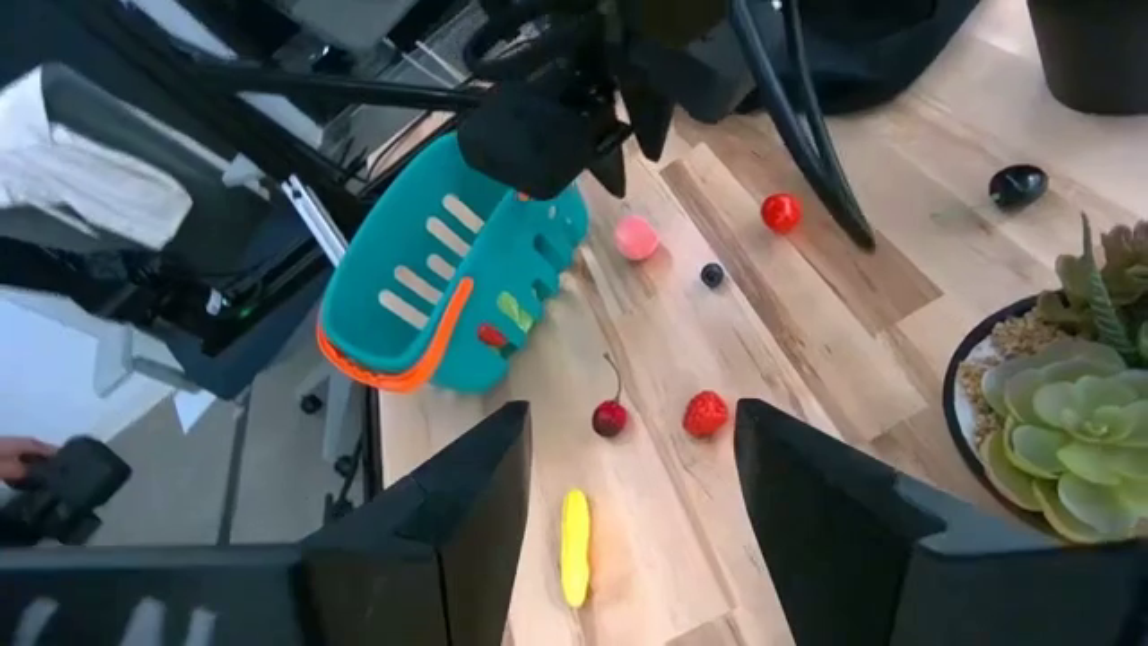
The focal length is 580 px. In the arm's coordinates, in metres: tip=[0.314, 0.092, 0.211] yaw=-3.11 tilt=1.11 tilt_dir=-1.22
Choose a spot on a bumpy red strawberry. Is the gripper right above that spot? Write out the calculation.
Bumpy red strawberry: pixel (707, 411)
Spot straight below the gripper: (873, 624)
Gap right in the image ≈ -0.055 m
Gap up in the image ≈ 0.113 m
Image right, in the arm's axes = (cos(yaw), sin(yaw)) = (cos(-3.11), sin(-3.11)) = (-1.000, -0.032)
Image up, in the arm's axes = (-sin(yaw), cos(yaw)) = (0.032, -1.000)
Move = gap right × image right + gap up × image up = -0.055 × (-1.000, -0.032) + 0.113 × (0.032, -1.000) = (0.059, -0.111) m
Target = tip + move = (0.314, 0.092) + (0.059, -0.111) = (0.373, -0.019) m
Distance to move = √(0.059² + (-0.111)²) = 0.126 m
Lined up (within 0.02 m)? 0.126 ≥ 0.02, so no
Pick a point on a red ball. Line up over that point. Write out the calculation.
Red ball: pixel (779, 207)
Spot straight below the gripper: (873, 624)
Gap right in the image ≈ 0.014 m, ignoring height (the point only appears left of the landing spot because of the viewpoint)
Gap up in the image ≈ 0.241 m
Image right, in the arm's axes = (cos(yaw), sin(yaw)) = (cos(-3.11), sin(-3.11)) = (-1.000, -0.032)
Image up, in the arm's axes = (-sin(yaw), cos(yaw)) = (0.032, -1.000)
Move = gap right × image right + gap up × image up = 0.014 × (-1.000, -0.032) + 0.241 × (0.032, -1.000) = (-0.006, -0.241) m
Target = tip + move = (0.314, 0.092) + (-0.006, -0.241) = (0.308, -0.149) m
Distance to move = √((-0.006)² + (-0.241)²) = 0.241 m
Lined up before moving (within 0.02 m)? 0.241 ≥ 0.02, so no
